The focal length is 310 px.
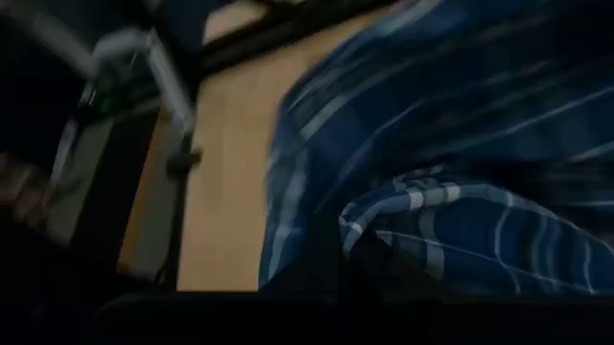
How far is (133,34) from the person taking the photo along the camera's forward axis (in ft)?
1.48

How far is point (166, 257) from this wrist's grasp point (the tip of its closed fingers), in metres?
0.35

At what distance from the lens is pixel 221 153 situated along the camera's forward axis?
44.0 cm

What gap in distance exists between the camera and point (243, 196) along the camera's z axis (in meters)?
0.39

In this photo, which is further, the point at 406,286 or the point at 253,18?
the point at 253,18

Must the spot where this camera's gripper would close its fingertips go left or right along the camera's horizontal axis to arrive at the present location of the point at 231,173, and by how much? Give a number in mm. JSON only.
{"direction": "left", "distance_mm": 111}

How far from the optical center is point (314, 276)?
64 mm

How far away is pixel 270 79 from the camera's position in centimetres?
47.3

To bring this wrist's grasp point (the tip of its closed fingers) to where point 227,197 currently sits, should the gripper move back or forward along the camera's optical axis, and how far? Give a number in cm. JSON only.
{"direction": "forward", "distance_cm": 29.0}

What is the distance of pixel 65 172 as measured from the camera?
2156 mm

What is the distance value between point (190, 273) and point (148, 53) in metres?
0.33

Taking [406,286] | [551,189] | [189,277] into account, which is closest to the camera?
[406,286]

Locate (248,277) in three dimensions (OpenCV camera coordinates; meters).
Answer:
(-0.063, 0.113, 0.338)

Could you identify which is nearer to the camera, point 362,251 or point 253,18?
point 362,251

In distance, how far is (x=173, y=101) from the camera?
48.2cm

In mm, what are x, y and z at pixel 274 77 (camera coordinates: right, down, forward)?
(-48, -147, 469)

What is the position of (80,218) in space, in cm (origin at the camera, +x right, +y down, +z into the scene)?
(-136.0, 26.5, 184.6)

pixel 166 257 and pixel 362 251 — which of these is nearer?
pixel 362 251

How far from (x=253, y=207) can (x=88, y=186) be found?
207.7cm

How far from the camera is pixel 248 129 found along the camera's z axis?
1.444 ft

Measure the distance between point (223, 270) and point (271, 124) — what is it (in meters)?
0.20

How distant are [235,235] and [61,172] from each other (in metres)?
2.44

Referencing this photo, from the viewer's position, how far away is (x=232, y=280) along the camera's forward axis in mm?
343

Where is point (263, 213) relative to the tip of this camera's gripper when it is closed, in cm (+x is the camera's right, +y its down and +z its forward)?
(-6.2, 2.8, 25.9)

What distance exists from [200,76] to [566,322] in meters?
0.57

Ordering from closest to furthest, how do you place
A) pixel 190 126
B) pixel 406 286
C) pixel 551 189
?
1. pixel 406 286
2. pixel 551 189
3. pixel 190 126

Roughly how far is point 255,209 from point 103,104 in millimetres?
425
